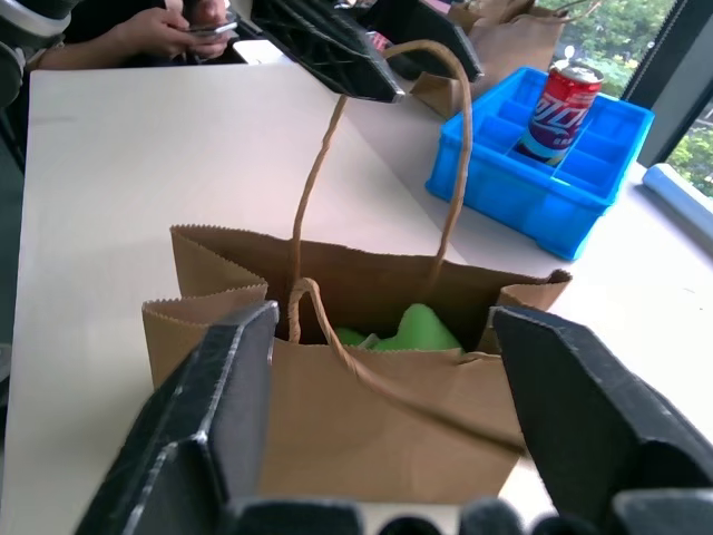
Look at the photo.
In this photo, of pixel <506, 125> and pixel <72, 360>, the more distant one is pixel <506, 125>.
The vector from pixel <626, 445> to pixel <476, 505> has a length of 0.024 m.
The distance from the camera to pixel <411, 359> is 0.175 m.
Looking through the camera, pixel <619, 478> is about 0.063 m away.
